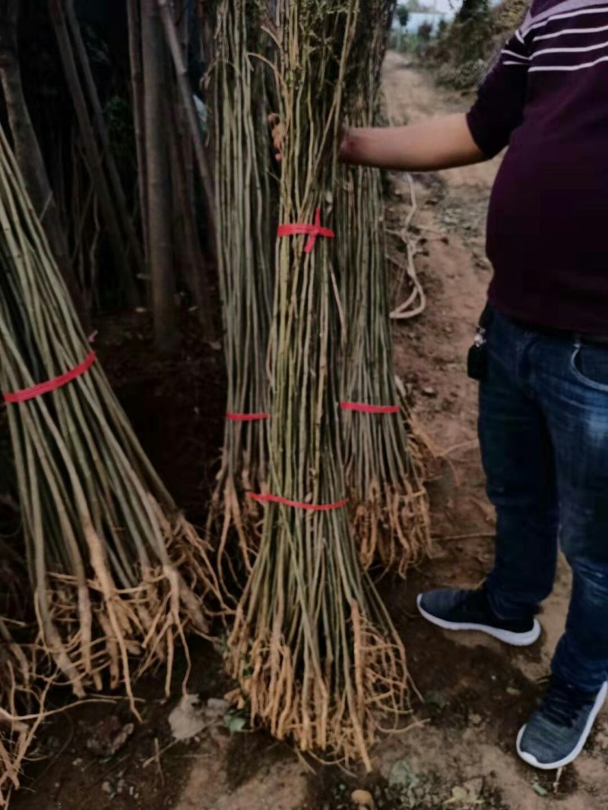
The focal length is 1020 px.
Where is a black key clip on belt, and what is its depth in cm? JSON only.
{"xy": [480, 348], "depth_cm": 213.3}
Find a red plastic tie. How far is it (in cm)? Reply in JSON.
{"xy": [296, 503], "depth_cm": 208.9}
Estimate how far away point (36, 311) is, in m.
2.212
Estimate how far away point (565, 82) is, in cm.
179.9
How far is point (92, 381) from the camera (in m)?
2.320
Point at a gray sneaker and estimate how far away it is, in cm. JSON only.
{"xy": [476, 616], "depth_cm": 242.3}
